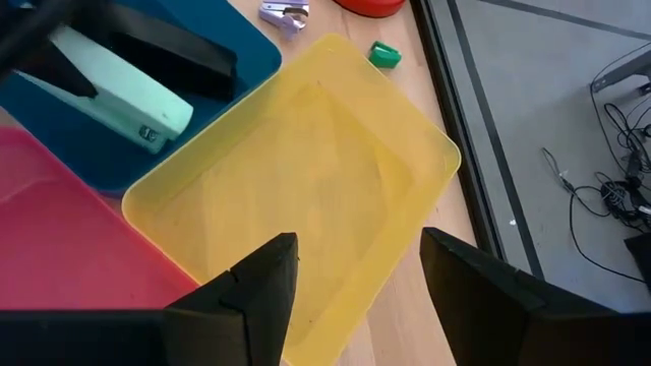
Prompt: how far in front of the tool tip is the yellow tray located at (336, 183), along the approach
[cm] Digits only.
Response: 23.0

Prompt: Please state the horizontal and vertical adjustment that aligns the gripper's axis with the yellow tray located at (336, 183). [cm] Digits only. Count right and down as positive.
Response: [-0.2, 6.5]

